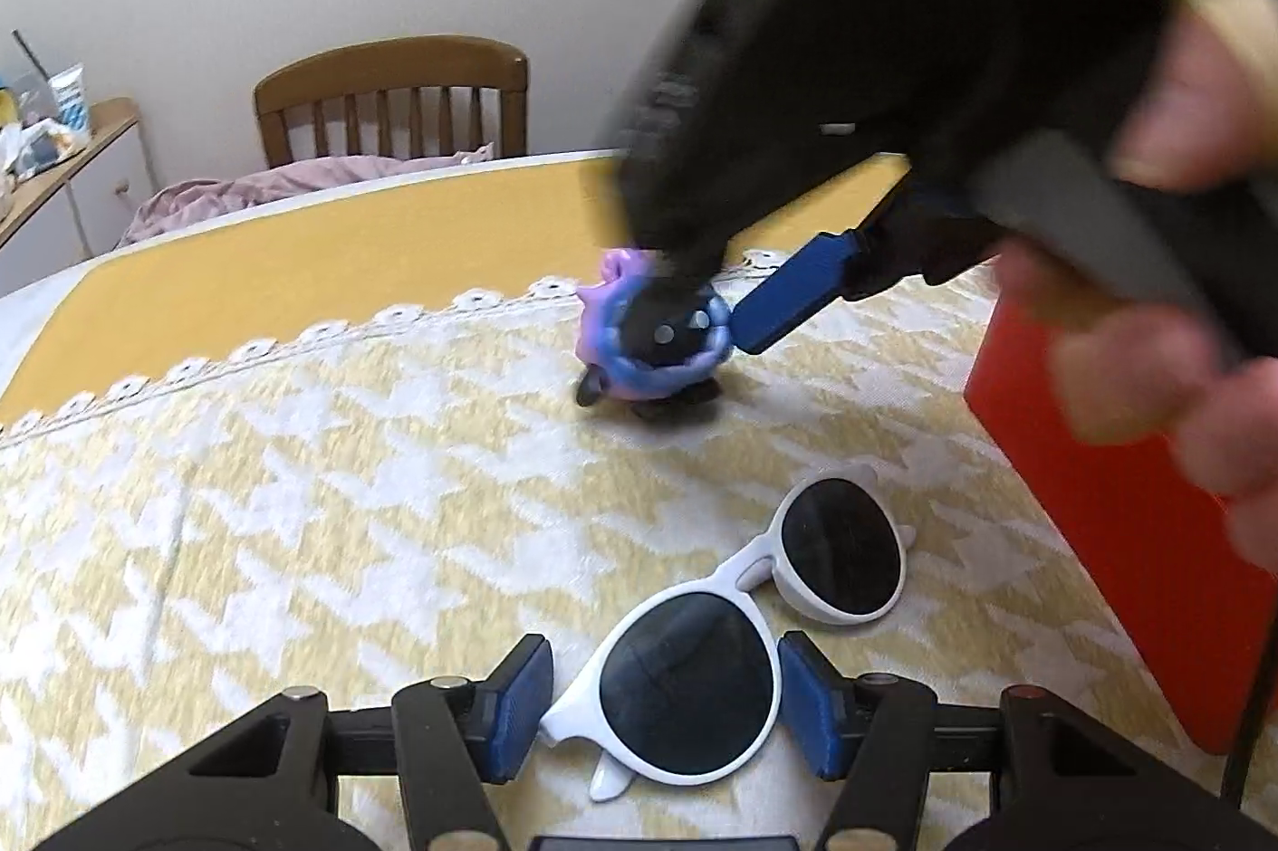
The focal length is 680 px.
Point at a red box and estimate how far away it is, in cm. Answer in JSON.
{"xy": [1191, 605], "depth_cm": 15.1}
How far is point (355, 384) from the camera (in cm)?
24.3
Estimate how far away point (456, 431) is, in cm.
22.7
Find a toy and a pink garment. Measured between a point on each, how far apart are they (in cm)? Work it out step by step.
Toy: pixel (662, 380), depth ~ 21.1 cm
Pink garment: pixel (184, 205), depth ~ 66.0 cm
Difference in the image plane ~ 70.4 cm
Depth difference = 66.0 - 21.1 = 44.9 cm
Distance = sqrt(difference in the image plane**2 + depth difference**2) = sqrt(70.4**2 + 44.9**2) = 83.5 cm
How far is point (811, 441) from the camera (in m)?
0.233
